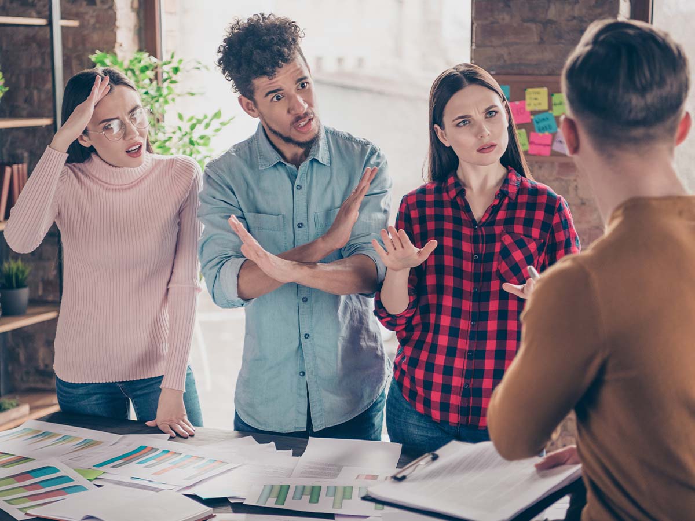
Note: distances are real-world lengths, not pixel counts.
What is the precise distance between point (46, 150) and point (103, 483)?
950 millimetres

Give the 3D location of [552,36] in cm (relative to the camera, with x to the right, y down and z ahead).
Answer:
(90, -98, 318)

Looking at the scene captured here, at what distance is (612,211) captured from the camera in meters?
0.92

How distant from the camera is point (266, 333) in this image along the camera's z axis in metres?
1.90

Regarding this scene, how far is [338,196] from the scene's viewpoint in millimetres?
1942

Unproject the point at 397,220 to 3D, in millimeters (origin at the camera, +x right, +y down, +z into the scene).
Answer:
(131, -105, 1907)

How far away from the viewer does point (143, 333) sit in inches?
79.0

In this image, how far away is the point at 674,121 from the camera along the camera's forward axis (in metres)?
0.92

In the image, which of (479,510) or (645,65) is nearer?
(645,65)

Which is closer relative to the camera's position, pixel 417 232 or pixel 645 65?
pixel 645 65

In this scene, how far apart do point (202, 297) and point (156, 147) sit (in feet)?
4.22

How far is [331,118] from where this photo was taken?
3799 mm

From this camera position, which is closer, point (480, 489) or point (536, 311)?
point (536, 311)

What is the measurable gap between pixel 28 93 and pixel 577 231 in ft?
8.61

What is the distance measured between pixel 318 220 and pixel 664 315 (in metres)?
1.17

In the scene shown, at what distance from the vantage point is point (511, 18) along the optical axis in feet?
10.5

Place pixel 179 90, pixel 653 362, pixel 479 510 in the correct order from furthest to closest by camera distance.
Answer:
pixel 179 90 → pixel 479 510 → pixel 653 362

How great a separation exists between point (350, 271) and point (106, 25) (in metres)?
2.38

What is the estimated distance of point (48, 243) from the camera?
3.50 m

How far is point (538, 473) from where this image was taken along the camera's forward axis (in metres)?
1.22

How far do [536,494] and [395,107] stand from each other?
110 inches

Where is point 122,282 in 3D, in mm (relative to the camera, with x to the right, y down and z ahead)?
(-614, 61, 1988)

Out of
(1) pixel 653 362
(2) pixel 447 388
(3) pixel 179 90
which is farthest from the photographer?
(3) pixel 179 90
